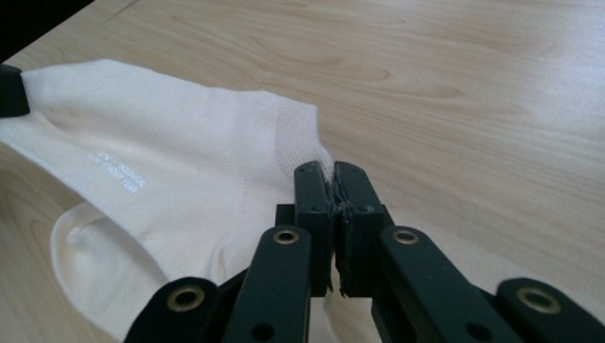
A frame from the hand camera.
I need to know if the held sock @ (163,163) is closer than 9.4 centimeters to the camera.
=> No.
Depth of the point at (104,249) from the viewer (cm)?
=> 18.9 centimeters.
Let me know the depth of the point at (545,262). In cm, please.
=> 13.7 centimeters.
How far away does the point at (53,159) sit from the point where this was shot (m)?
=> 0.148 meters.
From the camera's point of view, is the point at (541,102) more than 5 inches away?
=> Yes.
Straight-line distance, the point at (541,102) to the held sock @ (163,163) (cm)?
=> 21.1 centimeters.
